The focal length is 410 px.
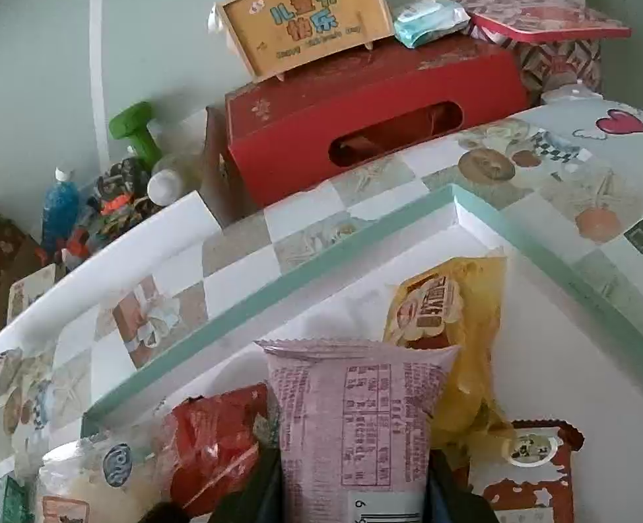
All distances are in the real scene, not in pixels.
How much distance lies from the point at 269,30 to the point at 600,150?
16.03 inches

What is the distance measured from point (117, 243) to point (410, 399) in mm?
354

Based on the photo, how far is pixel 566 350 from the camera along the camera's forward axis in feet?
0.556

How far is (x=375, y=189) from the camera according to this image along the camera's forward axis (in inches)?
12.42

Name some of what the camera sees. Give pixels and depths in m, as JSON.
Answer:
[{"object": "yellow packet", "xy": [447, 309], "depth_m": 0.149}, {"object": "pink snack packet", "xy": [355, 455], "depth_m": 0.094}, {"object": "brown-and-white packet", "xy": [530, 481], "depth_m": 0.114}, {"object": "red packet", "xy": [216, 442], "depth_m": 0.148}, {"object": "tray", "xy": [606, 309], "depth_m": 0.152}]

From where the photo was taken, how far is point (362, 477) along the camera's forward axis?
9.0 centimetres

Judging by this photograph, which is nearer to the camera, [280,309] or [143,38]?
[280,309]

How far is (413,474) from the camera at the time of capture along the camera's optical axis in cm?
9.0

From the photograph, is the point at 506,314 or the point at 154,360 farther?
the point at 154,360

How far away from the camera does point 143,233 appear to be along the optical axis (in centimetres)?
36.9

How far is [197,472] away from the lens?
0.142m

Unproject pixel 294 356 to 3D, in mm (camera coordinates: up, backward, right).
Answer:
(-29, -125, -9)

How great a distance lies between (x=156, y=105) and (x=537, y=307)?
1.990 ft

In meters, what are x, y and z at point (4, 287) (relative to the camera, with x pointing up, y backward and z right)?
(-0.008, -0.518, -0.517)

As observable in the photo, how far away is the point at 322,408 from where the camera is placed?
0.342ft

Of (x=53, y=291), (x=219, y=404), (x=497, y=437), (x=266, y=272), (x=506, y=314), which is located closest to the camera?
(x=497, y=437)

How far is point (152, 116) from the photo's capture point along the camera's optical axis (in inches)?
21.74

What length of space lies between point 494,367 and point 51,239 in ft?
2.145
